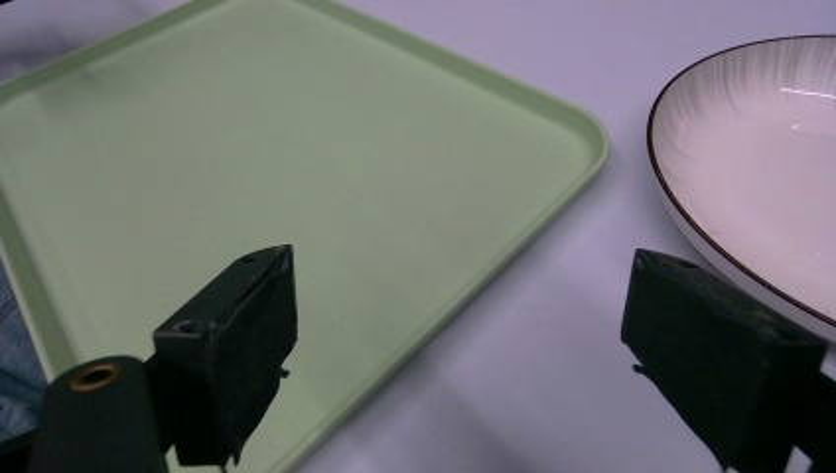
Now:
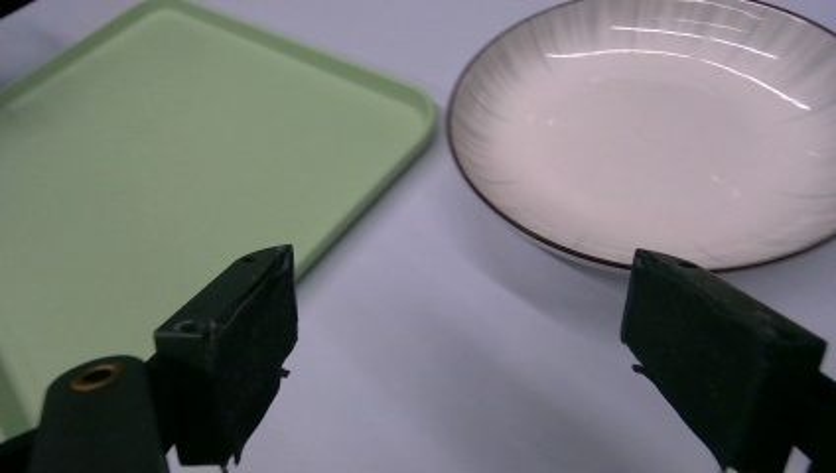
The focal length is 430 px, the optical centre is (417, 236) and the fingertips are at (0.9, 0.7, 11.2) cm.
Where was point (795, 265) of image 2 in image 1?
out of view
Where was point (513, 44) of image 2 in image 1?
[704, 77]
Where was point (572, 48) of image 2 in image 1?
[763, 91]
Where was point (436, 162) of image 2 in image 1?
[606, 199]
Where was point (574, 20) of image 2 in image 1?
[772, 59]
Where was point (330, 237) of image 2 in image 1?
[487, 269]
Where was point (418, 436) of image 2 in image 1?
out of view
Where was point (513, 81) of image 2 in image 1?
[698, 119]
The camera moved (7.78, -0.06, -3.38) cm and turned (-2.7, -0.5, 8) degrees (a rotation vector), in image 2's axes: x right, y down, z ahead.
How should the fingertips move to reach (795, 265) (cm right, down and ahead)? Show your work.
Same point in image 1: out of view, so can't triangulate
Depth ≈ 16.8 cm
Right of the camera = (x - centre x) · depth / focal length = (795 - 417) · 16.8 / 430 = 14.8 cm
Down from the camera = (y - centre y) · depth / focal length = (265 - 236) · 16.8 / 430 = 1.1 cm
Offset = (right, down, depth) - fingertips = (14.8, 1.1, 16.8) - (0.9, 0.7, 11.2) = (13.9, 0.4, 5.6) cm
Would closing now pinch that exact spot? no
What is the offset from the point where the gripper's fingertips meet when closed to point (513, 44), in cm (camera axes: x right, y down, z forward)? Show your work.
Same point in image 1: (704, 77)
Lens distortion: small
With the camera's turn undone = (704, 77) rotated by (2.7, 0.5, -8) degrees = (689, 13)
Parallax in x = 689 - 513 = 176 px
Pixels from centre = 689 - 417 = 272 px
Depth = (focal length · move right - pixels from centre · move ahead) / parallax = (430 · 7.78 - 272 · (-3.38)) / 176 = (3345.4 - (-919.36)) / 176 = 4264.76 / 176 = 24.2 cm
Right of the camera = (x - centre x) · depth / focal length = (513 - 417) · 24.2 / 430 = 5.4 cm
Down from the camera = (y - centre y) · depth / focal length = (44 - 236) · 24.2 / 430 = -10.8 cm
Offset = (right, down, depth) - fingertips = (5.4, -10.8, 24.2) - (0.9, 0.7, 11.2) = (4.5, -11.5, 13.0) cm
Would closing now pinch that exact spot? no
